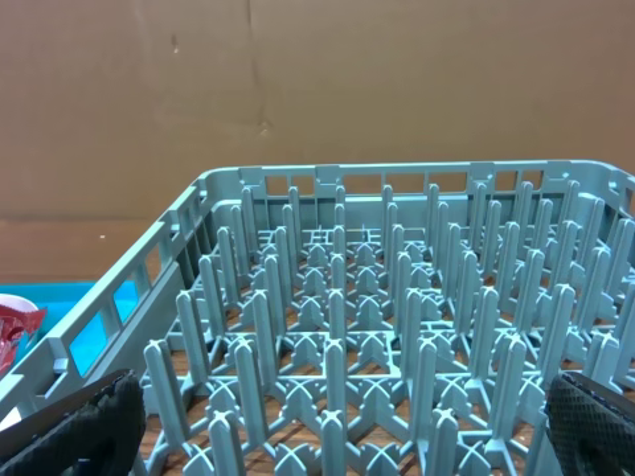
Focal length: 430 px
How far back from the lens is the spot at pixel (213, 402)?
About 296 millimetres
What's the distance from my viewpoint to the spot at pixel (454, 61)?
About 536 millimetres
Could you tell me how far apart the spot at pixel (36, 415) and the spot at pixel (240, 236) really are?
About 425 millimetres
